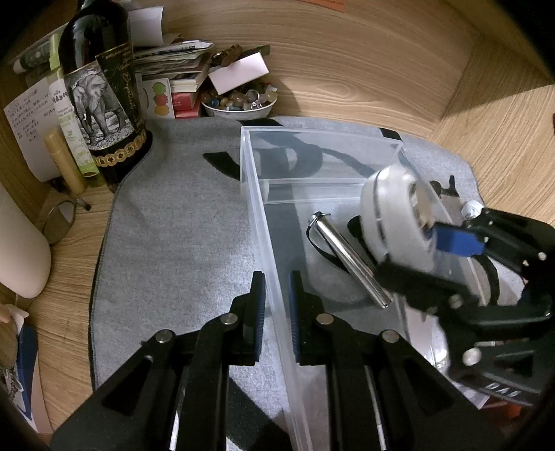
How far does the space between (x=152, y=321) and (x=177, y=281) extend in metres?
0.039

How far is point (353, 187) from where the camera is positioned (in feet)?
0.734

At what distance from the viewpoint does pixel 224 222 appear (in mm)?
187

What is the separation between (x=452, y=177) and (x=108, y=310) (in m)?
0.536

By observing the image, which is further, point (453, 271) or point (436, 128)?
point (436, 128)

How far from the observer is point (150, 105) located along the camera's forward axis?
192 mm

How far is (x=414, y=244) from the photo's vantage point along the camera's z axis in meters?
0.084

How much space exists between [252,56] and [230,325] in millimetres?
279

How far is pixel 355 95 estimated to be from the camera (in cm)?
32.7

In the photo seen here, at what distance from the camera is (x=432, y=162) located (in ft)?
1.014

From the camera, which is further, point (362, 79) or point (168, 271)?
point (362, 79)

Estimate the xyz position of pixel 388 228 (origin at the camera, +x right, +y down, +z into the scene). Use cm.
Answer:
(5.1, 0.2, 8.8)

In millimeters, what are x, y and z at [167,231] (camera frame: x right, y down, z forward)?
(-98, 7, 173)

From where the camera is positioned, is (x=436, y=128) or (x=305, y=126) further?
(x=436, y=128)

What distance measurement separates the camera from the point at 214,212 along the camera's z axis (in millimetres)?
190

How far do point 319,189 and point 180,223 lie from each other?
0.143m

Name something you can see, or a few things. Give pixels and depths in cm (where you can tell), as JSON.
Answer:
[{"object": "metal cylinder", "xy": [350, 256], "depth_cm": 16.7}, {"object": "clear bin", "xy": [264, 222]}]

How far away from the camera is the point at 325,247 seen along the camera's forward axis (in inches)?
7.25
